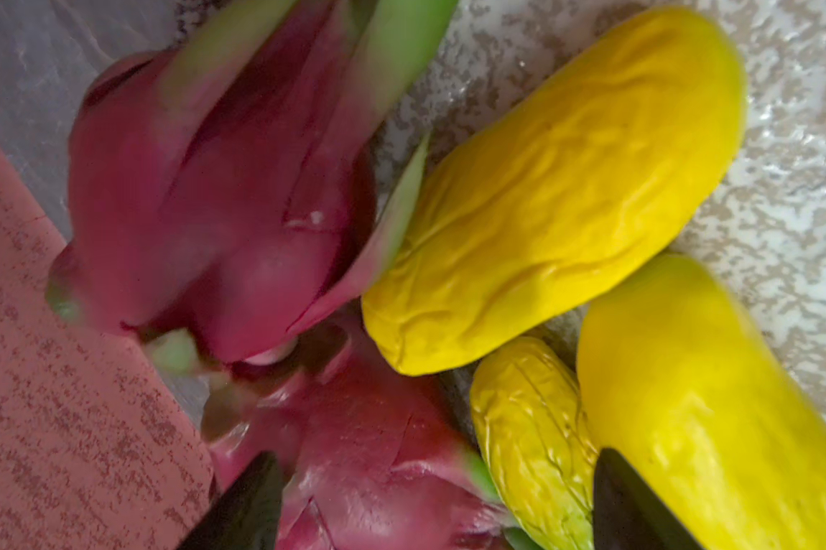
**Suppose I rotate this shot 90° counterclockwise to make it portrait. Will the small yellow fruit located at (694, 401) sit lower or higher in the frame than the yellow mango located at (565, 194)?**
higher

**If the yellow mango tows the small yellow fruit located at (694, 401) behind it, which way is the pair heading in the image, right or left?**
left

